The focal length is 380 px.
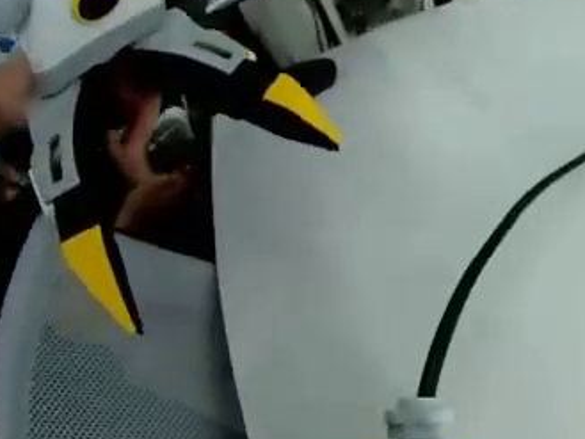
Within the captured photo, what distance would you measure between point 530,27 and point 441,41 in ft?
0.356

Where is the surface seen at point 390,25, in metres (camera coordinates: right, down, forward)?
(0.113, -0.268, 0.454)

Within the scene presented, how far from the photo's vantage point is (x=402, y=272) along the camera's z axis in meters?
0.235

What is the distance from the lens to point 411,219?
25.5 cm

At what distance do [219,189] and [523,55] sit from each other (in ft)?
1.123

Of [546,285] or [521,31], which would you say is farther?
[521,31]

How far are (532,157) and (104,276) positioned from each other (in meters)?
0.279

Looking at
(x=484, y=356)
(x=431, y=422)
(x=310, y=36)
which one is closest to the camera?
(x=431, y=422)

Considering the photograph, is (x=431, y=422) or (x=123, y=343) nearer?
(x=431, y=422)

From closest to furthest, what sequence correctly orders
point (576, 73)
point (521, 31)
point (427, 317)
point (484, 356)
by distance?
point (484, 356) → point (427, 317) → point (576, 73) → point (521, 31)

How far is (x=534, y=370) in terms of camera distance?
0.519 ft

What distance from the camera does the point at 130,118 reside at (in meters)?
0.206

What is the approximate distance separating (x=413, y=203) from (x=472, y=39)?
24.2 centimetres

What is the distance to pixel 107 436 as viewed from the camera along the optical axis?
0.199 meters

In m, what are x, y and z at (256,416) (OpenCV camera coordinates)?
(-0.030, 0.128, 0.228)

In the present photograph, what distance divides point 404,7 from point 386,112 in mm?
2027

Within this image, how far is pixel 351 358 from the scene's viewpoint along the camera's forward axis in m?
0.219

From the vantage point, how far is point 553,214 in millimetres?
203

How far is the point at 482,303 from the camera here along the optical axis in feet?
0.642

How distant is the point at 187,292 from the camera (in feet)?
1.006

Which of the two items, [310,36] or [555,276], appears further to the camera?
[310,36]

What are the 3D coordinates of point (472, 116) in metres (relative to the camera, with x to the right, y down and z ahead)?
(0.146, -0.093, 0.287)

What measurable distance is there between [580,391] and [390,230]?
6.50 inches
